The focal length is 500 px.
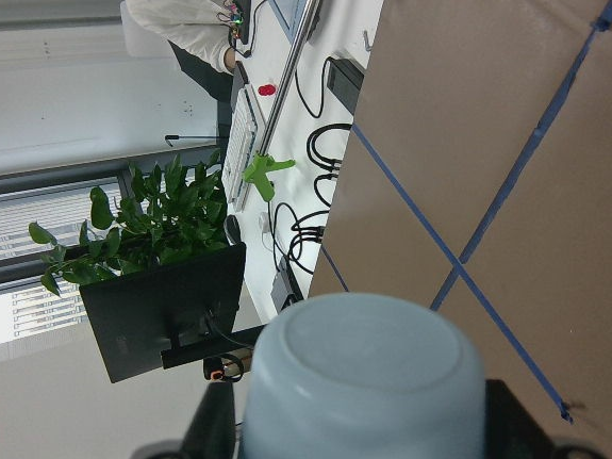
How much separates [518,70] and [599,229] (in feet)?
0.441

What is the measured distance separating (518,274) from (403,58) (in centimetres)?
24.3

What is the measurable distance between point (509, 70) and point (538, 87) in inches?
1.22

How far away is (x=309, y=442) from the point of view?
12.1cm

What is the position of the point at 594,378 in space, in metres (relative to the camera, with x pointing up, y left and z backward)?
(-0.114, -0.220, -0.373)

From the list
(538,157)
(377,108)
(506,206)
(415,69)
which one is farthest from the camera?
(377,108)

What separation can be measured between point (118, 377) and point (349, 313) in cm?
121.9

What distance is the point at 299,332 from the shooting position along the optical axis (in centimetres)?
14.1

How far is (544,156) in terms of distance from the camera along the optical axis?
373mm

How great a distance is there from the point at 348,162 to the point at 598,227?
1.185 ft

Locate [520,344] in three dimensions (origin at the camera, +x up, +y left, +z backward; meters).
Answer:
(-0.102, -0.191, -0.438)

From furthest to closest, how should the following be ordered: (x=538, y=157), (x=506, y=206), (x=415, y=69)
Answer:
(x=415, y=69) → (x=506, y=206) → (x=538, y=157)

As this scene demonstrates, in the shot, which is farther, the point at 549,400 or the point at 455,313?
the point at 455,313

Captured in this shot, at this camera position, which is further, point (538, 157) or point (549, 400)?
point (549, 400)

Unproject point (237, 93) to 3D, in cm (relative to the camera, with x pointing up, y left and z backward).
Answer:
(34.6, 17.3, -125.7)

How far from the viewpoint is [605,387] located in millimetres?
366

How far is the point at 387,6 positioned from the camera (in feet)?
1.663

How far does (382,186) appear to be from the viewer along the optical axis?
597mm

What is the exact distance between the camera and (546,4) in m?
0.343

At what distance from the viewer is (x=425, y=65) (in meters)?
0.476

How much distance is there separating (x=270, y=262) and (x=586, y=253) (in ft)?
3.330

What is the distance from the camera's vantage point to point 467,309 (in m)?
0.496

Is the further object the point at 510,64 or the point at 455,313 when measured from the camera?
the point at 455,313
